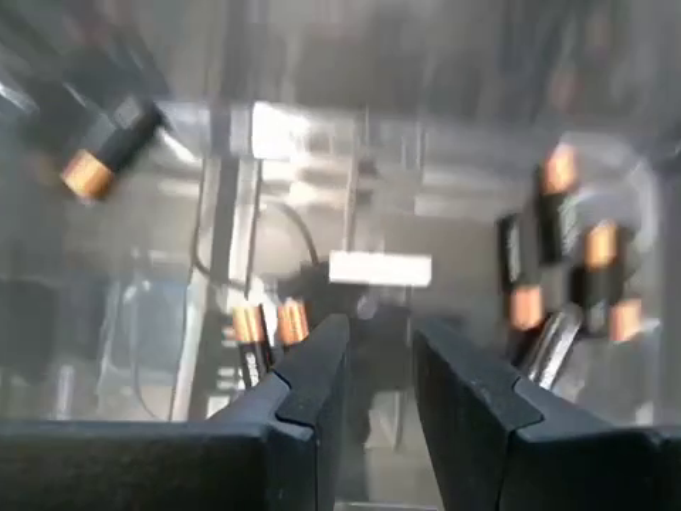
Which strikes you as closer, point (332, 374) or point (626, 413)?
point (332, 374)

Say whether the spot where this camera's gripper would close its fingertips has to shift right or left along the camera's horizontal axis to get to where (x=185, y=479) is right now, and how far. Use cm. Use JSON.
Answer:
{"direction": "left", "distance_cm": 2.2}

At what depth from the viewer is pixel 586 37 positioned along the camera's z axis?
7.24 inches

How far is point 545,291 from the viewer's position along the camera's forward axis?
0.569ft

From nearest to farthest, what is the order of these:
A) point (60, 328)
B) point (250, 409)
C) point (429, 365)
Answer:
point (250, 409)
point (429, 365)
point (60, 328)

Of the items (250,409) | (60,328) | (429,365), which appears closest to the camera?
(250,409)

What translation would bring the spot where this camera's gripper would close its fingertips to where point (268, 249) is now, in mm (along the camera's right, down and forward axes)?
(-37, -23, 63)

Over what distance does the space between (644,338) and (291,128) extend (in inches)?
6.22

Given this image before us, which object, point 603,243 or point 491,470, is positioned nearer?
point 491,470

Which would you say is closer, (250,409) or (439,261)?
(250,409)

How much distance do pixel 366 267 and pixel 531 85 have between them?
0.320ft

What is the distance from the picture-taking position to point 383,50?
18.0 cm

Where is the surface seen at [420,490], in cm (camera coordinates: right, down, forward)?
(2.9, 8.6, 16.7)

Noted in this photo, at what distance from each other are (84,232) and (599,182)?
19.8cm

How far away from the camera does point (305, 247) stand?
173 millimetres

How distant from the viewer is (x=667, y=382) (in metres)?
0.17

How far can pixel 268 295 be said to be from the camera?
171mm

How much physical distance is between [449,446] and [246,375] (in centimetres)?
10.4

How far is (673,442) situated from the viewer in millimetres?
35

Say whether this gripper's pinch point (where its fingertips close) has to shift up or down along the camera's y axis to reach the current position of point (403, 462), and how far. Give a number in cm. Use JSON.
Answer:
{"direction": "down", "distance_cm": 5.6}

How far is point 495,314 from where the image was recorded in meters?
0.17

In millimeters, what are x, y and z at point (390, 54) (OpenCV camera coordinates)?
(20, -79, 180)

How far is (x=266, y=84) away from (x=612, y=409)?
181mm

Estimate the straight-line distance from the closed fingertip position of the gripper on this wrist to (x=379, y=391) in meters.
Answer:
0.07

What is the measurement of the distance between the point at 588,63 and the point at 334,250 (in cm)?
12.6

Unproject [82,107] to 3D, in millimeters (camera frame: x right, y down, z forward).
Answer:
(-98, -56, 174)

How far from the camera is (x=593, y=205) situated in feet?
0.58
